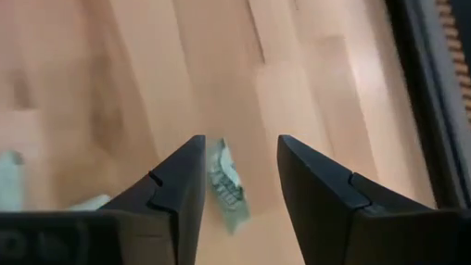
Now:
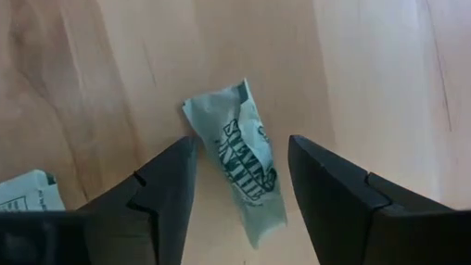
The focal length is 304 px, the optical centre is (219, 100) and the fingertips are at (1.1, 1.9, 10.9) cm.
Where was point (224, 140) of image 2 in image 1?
[212, 171]
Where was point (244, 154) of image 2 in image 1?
[224, 179]
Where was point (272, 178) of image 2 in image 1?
[240, 193]
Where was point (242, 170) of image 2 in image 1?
[223, 188]
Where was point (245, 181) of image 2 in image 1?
[225, 194]
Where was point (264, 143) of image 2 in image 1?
[235, 172]
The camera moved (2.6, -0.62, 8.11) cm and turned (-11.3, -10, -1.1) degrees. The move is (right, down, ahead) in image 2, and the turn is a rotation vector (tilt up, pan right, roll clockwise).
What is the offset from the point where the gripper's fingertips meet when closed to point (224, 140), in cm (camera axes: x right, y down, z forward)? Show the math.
In image 1: (212, 171)
Lens distortion: small
Corrected for the turn = (212, 171) rotated by (11.3, 10, 1.1) degrees = (264, 110)
Parallax in x = 264 - 224 = 40 px
Pixels from centre = 264 - 219 = 45 px
Depth = (focal length * move right - pixels from centre * move ahead) / parallax = (304 * 2.6 - 45 * 8.11) / 40 = (790.4 - 364.95) / 40 = 425.45 / 40 = 10.6 cm
Right of the camera = (x - centre x) * depth / focal length = (224 - 219) * 10.6 / 304 = 0.2 cm
Down from the camera = (y - centre y) * depth / focal length = (140 - 100) * 10.6 / 304 = 1.4 cm
Offset = (right, down, depth) - fingertips = (0.2, 1.4, 10.6) - (1.1, 1.9, 10.9) = (-0.9, -0.5, -0.3) cm
Is that point where the fingertips would close? yes
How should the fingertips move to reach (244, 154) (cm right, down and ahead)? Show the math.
In image 1: (224, 179)
Lens distortion: small
Corrected for the turn = (224, 179) rotated by (11.3, 10, 1.1) degrees = (276, 119)
Parallax in y = 119 - 154 = -35 px
Pixels from centre = 119 - 100 = 19 px
Depth = (focal length * move down - pixels from centre * move ahead) / parallax = (304 * (-0.62) - 19 * 8.11) / (-35) = (-188.48 - 154.09) / (-35) = -342.57 / (-35) = 9.8 cm
Right of the camera = (x - centre x) * depth / focal length = (244 - 219) * 9.8 / 304 = 0.8 cm
Down from the camera = (y - centre y) * depth / focal length = (154 - 100) * 9.8 / 304 = 1.7 cm
Offset = (right, down, depth) - fingertips = (0.8, 1.7, 9.8) - (1.1, 1.9, 10.9) = (-0.3, -0.2, -1.1) cm
Is that point where the fingertips would close? yes
